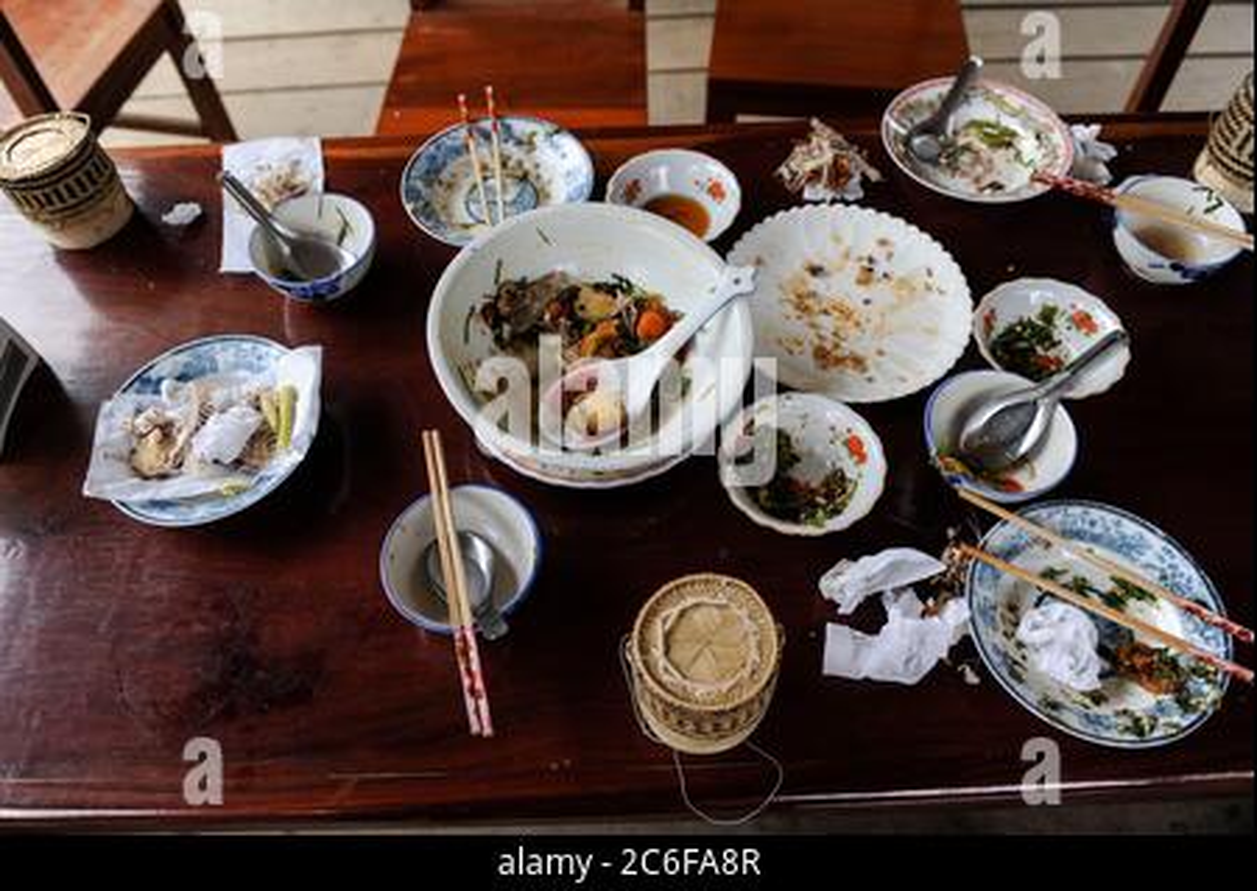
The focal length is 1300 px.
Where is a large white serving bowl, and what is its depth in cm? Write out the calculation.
Pixel: (593, 261)
Edge pixels: (434, 291), (750, 364)
Span in the image = √((750 - 434)² + (364 - 291)²) = 324 px
Actual span ≈ 24.5 cm
Depth = focal length · actual span / span in the image = 1300 · 24.5 / 324 = 98.3 cm
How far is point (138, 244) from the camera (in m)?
1.11
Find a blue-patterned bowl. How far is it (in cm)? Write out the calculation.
Pixel: (1115, 691)
Edge pixels: (1001, 523), (1196, 727)
Span in the image = √((1196 - 1001)² + (727 - 523)²) = 282 px
Actual span ≈ 19.5 cm
Depth = focal length · actual span / span in the image = 1300 · 19.5 / 282 = 89.9 cm
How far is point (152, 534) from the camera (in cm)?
95.3
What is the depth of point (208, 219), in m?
1.12
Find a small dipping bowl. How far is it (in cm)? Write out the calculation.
Pixel: (473, 520)
Edge pixels: (381, 579), (534, 526)
Span in the image = √((534 - 381)² + (579 - 526)²) = 162 px
Actual span ≈ 11.5 cm
Depth = focal length · actual span / span in the image = 1300 · 11.5 / 162 = 92.3 cm
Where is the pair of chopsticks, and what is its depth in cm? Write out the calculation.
Pixel: (456, 593)
Edge pixels: (428, 431), (481, 735)
Span in the image = √((481 - 428)² + (735 - 431)²) = 309 px
Actual span ≈ 20.1 cm
Depth = focal length · actual span / span in the image = 1300 · 20.1 / 309 = 84.6 cm
